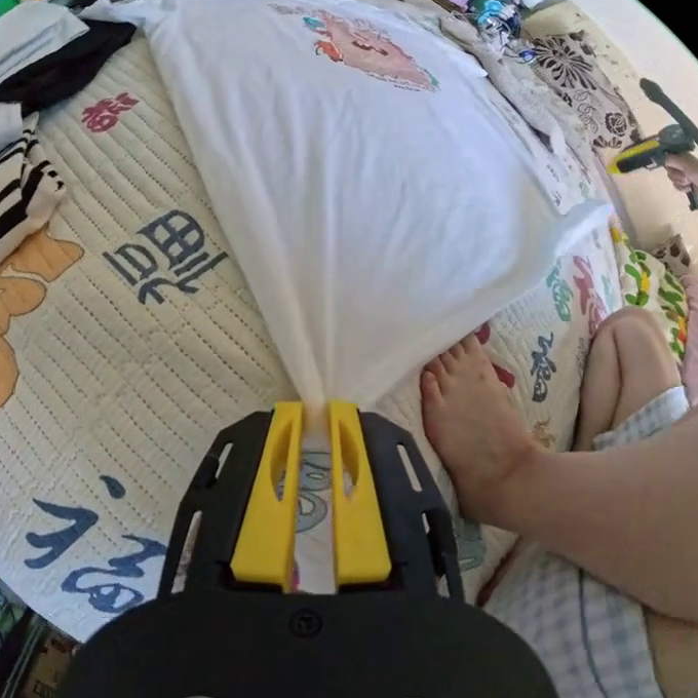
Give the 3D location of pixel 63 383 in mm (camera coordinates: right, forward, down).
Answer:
(-202, 140, 15)

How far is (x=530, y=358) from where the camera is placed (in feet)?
1.289

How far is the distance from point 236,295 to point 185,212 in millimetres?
86

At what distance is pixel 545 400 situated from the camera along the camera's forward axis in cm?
41.3

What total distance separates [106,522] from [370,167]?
40.5 cm

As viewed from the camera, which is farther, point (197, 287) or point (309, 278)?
point (309, 278)

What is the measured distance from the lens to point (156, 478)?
163mm

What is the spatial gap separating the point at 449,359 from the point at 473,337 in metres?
0.051

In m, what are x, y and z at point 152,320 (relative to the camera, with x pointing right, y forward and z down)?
(-0.136, 0.173, -0.025)

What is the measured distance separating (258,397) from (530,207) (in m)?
0.577

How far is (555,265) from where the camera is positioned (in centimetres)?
46.9

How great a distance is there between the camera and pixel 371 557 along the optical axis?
57 millimetres

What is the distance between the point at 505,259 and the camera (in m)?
0.382

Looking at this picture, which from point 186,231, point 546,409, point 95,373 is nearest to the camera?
point 95,373

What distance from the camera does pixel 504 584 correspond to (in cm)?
30.7

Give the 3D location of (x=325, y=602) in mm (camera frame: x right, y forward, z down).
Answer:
(-3, 42, 49)

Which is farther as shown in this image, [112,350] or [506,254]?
[506,254]

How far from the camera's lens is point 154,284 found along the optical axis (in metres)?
0.179

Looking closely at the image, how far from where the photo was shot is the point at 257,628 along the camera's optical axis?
0.035m

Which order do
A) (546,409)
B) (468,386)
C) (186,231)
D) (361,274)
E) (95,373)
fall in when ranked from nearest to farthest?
(95,373), (186,231), (361,274), (468,386), (546,409)

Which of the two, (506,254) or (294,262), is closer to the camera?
(294,262)

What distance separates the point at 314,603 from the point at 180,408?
0.181m

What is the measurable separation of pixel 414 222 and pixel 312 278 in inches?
5.64
